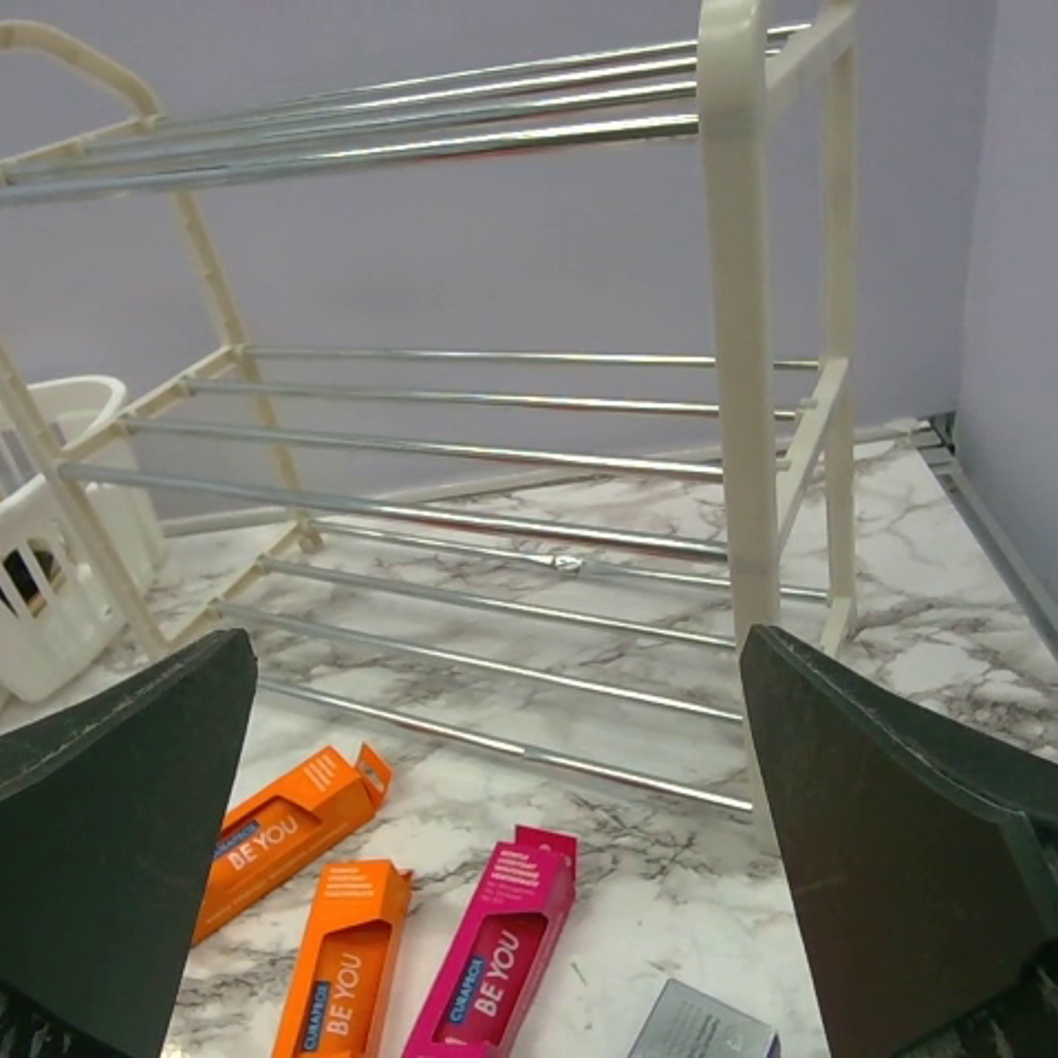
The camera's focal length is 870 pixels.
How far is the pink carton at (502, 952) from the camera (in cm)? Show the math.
Physical size ≈ 4.5 cm
Opposite edges: (457, 933), (544, 971)
Apparent size = √((544 - 457)² + (971 - 933)²) = 95 px
Depth = focal length · physical size / apparent size = 870 · 4.5 / 95 = 41.2 cm
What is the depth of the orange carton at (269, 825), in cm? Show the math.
Physical size ≈ 4.9 cm
Opposite edges: (251, 799), (301, 869)
Apparent size = √((301 - 251)² + (869 - 799)²) = 86 px
Depth = focal length · physical size / apparent size = 870 · 4.9 / 86 = 49.6 cm
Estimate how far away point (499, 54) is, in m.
0.624
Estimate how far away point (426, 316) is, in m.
0.742
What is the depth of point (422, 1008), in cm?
37.8
